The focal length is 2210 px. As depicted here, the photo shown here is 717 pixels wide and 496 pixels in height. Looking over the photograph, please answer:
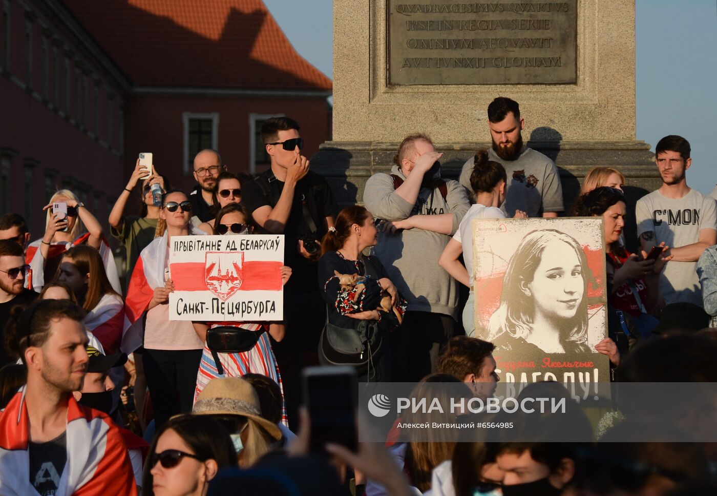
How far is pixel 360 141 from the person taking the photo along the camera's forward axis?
17516 mm

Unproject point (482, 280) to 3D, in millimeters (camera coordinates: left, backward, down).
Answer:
(-686, -12227, 180)

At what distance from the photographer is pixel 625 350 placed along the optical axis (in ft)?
40.8

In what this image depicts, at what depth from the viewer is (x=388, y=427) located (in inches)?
454

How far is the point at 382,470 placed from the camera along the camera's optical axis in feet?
12.0

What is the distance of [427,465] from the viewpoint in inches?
340

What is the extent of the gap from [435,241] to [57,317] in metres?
4.93

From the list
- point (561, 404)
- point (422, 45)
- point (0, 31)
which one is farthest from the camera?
point (0, 31)

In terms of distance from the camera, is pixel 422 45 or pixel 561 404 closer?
pixel 561 404

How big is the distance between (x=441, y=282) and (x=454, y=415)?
5185 millimetres

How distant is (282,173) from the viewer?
576 inches

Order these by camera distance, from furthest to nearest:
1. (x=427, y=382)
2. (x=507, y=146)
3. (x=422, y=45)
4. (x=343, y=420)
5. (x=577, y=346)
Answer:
(x=422, y=45) → (x=507, y=146) → (x=577, y=346) → (x=427, y=382) → (x=343, y=420)

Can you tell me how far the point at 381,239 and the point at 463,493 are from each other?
8043 millimetres

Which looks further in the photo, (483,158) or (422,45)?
(422,45)

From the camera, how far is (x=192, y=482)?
300 inches

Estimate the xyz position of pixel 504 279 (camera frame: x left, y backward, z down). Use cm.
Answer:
(-80, -1217, 17)

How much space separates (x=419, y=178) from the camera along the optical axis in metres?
13.9

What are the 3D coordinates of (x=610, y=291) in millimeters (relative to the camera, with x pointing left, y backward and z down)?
(-1488, -13086, 259)

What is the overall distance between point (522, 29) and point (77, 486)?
9405 mm

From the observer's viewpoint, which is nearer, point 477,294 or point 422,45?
point 477,294

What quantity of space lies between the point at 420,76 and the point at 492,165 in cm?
439

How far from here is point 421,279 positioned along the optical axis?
1381 cm

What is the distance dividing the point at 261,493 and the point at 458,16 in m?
14.7
